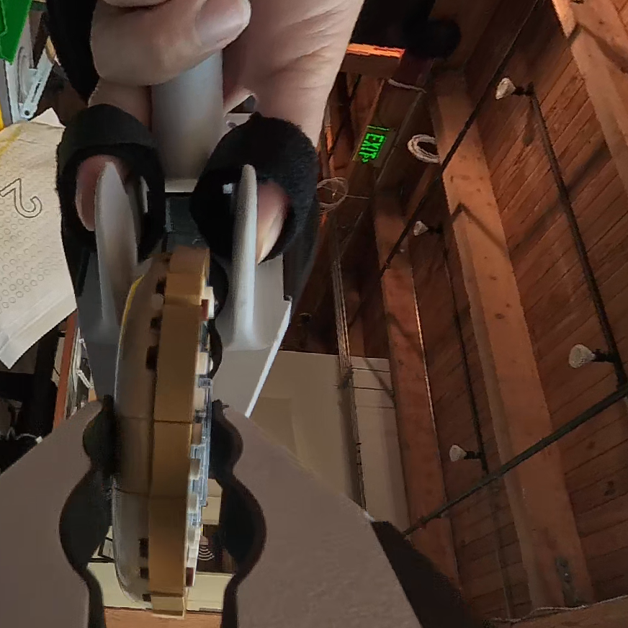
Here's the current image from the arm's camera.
**Question:** Which is the more distant of pixel (347, 3) and pixel (536, 177)? Reply in plain English.
**Answer:** Looks like pixel (536, 177).

**Question:** Find the depth of pixel (530, 72). No need to be exact. Reply in plain English.
**Answer:** 17 ft.

**Question:** In three-dimensional space, how far apart are pixel (530, 72) and pixel (570, 330)? No need to be exact. Reply in plain English.
**Answer:** roughly 7 ft

**Question:** Could you estimate how far pixel (485, 345) is from the camera? No need to be exact. Reply in plain English.
**Answer:** About 14 ft from the camera.

**Question:** Distance of pixel (570, 330) from the lens? No need to be exact. Reply in plain English.
**Answer:** I'd estimate 13 ft.

